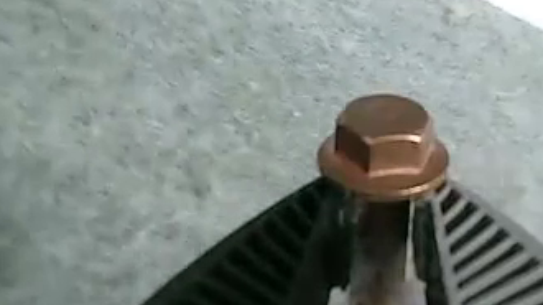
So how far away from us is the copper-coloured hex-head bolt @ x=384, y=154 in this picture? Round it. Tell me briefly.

Maybe 0.11 m.

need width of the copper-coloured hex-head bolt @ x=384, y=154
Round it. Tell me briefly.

0.02 m wide.

